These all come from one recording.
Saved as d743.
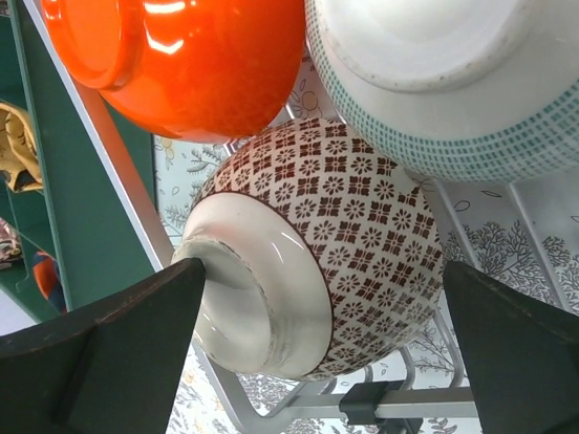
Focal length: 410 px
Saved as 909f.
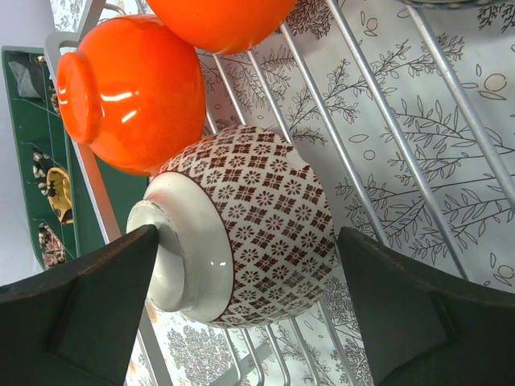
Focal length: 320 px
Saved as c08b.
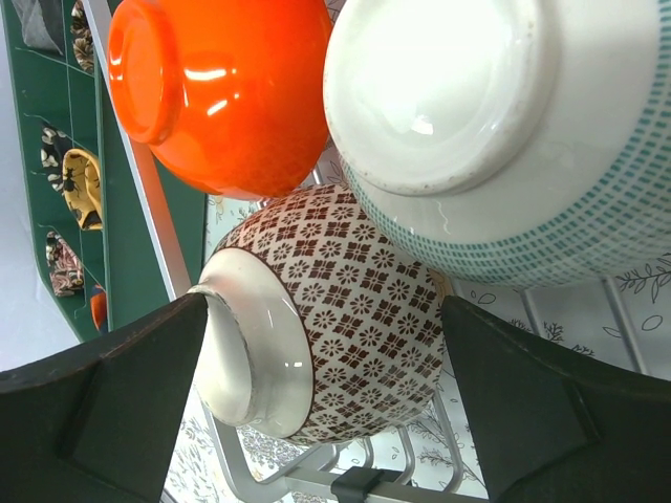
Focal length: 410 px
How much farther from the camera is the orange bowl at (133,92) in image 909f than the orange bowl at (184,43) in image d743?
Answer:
1.4 inches
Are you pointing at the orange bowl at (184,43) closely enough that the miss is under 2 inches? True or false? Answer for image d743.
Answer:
False
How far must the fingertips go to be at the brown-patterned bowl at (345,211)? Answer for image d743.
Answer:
Around 1.1 inches
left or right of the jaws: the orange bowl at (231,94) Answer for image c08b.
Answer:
Left
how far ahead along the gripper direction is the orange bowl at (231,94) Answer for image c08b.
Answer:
Around 2.2 inches
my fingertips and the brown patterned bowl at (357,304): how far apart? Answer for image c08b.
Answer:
Around 0.9 inches
